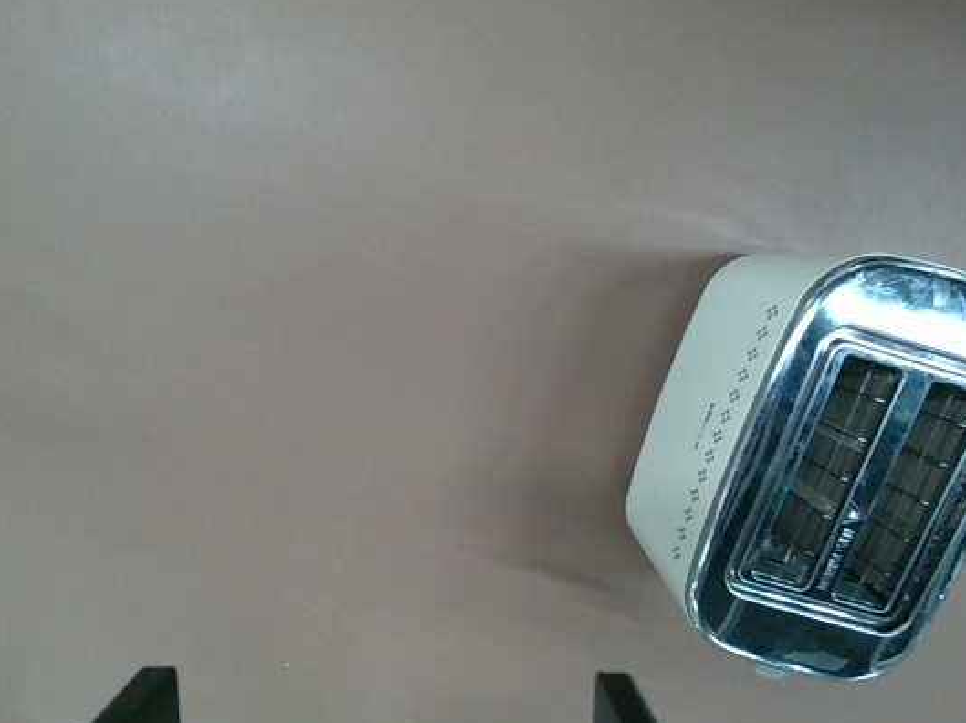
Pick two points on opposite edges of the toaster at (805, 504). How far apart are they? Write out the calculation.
Real size ≈ 24.5 cm
Edges: (745, 657), (904, 258)
Size in the image = √((904 − 745)² + (657 − 258)²) = 430 px
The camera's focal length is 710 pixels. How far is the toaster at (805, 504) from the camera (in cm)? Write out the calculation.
Distance = focal length × real size / size in the image = 710 × 24.5 / 430 = 40.5 cm
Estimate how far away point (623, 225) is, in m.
0.54
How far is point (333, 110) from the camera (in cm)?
52.1
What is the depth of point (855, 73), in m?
0.51
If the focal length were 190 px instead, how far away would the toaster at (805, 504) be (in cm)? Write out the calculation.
Distance = focal length × real size / size in the image = 190 × 24.5 / 430 = 10.8 cm
